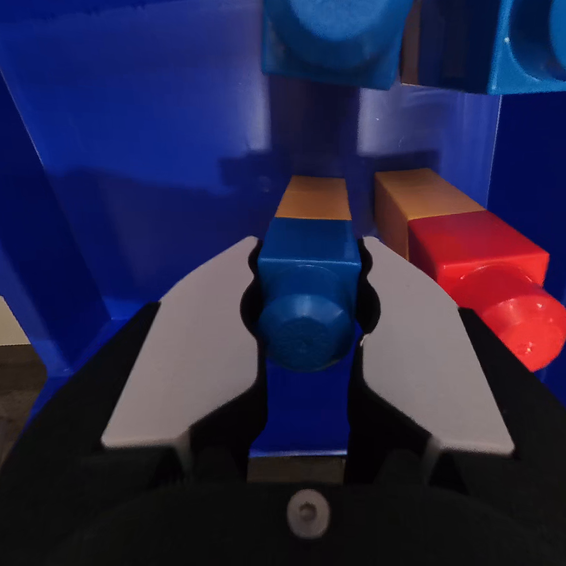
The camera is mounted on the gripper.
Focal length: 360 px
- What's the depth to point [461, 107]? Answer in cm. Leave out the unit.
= 17.6
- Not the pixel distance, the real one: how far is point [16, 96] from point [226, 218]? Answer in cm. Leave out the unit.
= 12.7
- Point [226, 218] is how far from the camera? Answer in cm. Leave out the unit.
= 22.5
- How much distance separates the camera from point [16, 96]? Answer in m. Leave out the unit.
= 0.202
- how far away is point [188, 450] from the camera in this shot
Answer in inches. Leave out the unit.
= 2.6
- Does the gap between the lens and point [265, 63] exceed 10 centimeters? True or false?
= false
